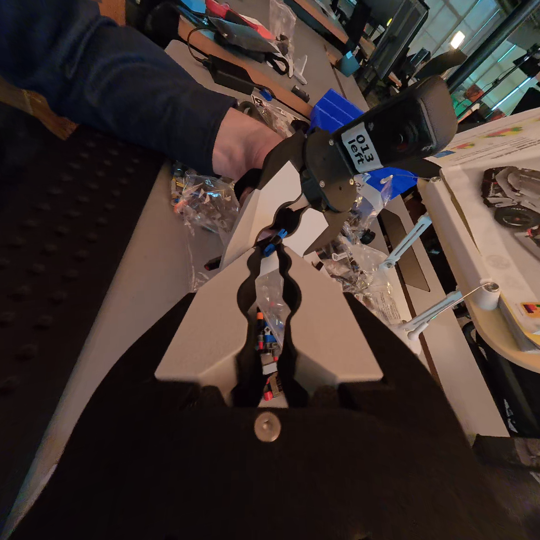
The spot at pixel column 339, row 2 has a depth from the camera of 400.2 cm.
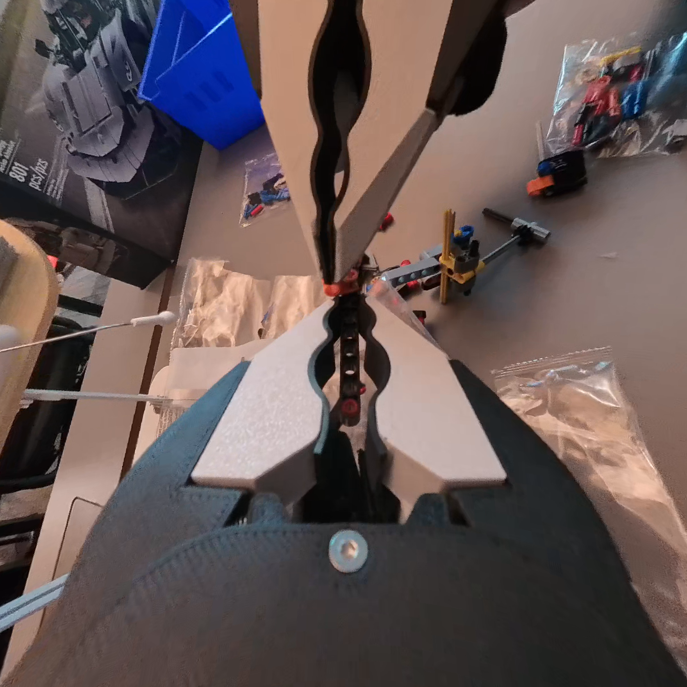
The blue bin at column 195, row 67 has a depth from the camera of 32.3 cm.
